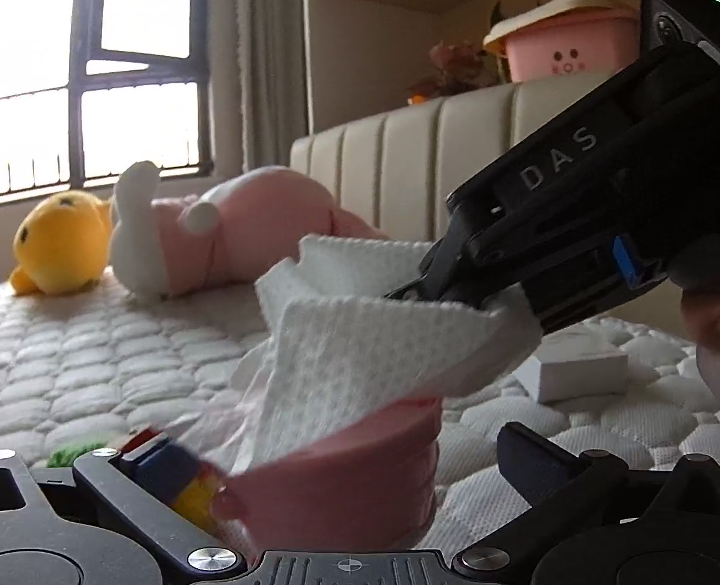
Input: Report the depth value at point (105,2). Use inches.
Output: 58.7 in.
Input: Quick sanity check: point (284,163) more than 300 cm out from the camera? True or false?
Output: False.
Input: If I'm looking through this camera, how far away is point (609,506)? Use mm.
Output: 76 mm.
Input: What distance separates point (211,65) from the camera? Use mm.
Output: 1928 mm.
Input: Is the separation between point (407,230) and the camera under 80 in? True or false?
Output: True.
